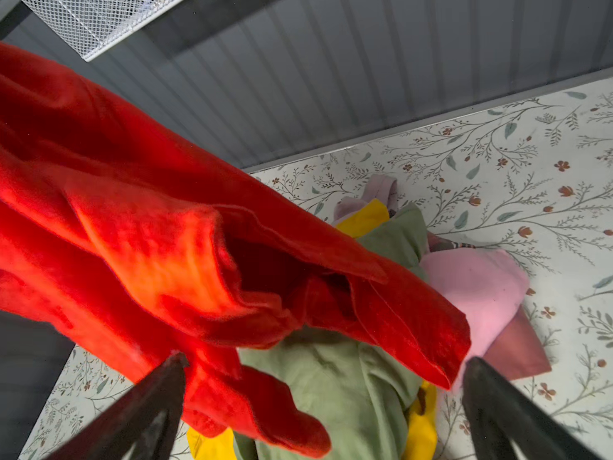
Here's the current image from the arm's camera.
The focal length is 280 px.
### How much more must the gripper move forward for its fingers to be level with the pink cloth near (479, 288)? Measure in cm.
The pink cloth near (479, 288) is 17.6 centimeters ahead.

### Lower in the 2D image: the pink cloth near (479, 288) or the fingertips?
The fingertips are lower in the 2D image.

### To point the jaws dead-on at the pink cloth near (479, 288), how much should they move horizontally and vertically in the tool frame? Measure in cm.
The gripper should go 17.3 centimeters to the right and 12.0 centimeters down.

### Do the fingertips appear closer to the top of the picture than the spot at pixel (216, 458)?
Yes.

